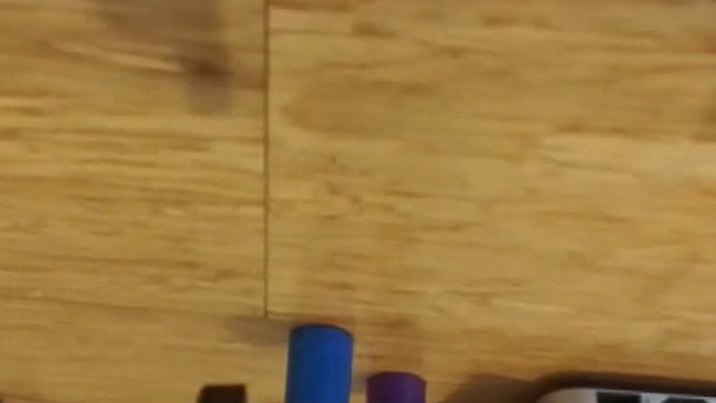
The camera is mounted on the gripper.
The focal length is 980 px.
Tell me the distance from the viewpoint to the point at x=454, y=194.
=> About 8.2 inches.
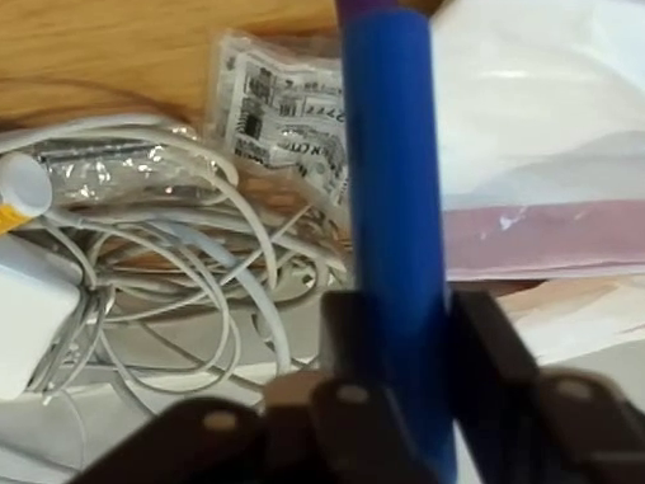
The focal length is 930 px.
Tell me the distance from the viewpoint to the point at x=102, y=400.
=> About 20.0 inches.
